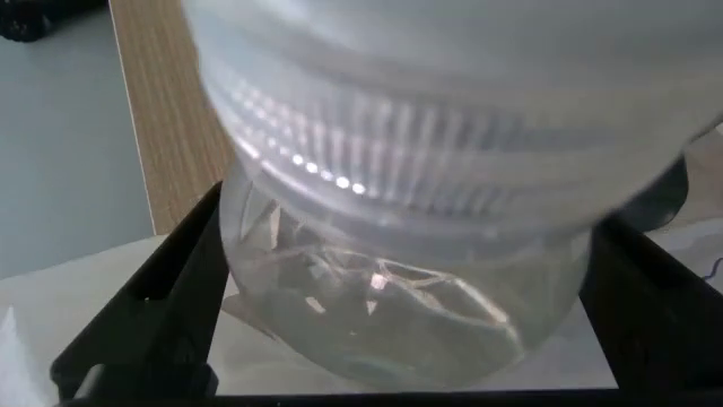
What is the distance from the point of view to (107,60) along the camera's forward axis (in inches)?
40.50

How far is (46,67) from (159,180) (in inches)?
47.49

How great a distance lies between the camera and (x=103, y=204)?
0.850 meters

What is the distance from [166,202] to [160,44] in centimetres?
10.9

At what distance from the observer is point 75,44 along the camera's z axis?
3.472 feet

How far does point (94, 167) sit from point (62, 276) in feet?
2.964

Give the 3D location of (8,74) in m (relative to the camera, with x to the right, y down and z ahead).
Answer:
(-0.991, -0.359, 1.023)

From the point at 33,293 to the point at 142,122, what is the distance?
0.098 meters

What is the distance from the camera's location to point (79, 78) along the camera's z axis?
100.6 centimetres

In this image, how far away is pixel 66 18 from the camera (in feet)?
3.617

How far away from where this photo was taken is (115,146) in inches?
35.86

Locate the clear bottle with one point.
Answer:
(429, 170)

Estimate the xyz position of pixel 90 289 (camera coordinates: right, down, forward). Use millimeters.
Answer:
(-117, 38, 158)

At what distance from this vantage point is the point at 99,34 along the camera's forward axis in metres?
1.071

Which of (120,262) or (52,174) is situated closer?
(120,262)

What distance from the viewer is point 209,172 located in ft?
0.621
